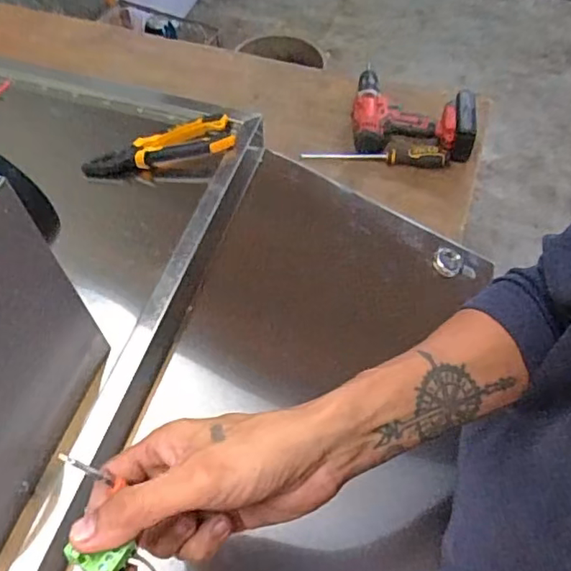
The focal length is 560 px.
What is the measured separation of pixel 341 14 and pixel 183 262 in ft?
7.298

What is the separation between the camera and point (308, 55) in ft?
6.443

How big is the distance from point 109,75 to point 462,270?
30.99 inches

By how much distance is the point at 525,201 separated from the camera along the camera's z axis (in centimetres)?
183.7

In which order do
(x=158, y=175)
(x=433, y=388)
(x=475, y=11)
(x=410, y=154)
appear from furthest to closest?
(x=475, y=11) > (x=410, y=154) > (x=158, y=175) > (x=433, y=388)

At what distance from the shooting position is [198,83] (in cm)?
107.4

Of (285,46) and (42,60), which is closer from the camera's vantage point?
(42,60)

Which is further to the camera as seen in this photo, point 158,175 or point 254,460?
point 158,175

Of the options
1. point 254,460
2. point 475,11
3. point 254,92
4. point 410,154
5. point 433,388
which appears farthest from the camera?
point 475,11

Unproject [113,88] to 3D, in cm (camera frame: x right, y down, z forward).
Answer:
(-20.6, -23.8, 67.7)

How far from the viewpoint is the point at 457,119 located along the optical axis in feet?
2.992

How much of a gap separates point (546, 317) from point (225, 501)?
25.5 cm

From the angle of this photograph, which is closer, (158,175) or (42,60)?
(158,175)

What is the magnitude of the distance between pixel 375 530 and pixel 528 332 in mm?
390

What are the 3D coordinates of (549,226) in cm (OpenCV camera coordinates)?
(84.6, -18.8, 175.7)

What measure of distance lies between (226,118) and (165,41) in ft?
1.901

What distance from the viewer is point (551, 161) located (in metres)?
1.936

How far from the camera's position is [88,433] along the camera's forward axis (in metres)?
0.474

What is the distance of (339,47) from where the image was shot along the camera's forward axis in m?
2.250

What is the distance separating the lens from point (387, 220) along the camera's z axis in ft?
2.315

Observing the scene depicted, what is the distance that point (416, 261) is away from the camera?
697 millimetres

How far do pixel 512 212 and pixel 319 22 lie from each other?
3.842 feet

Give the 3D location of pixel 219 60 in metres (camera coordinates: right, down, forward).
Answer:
(-0.127, -0.436, 1.082)
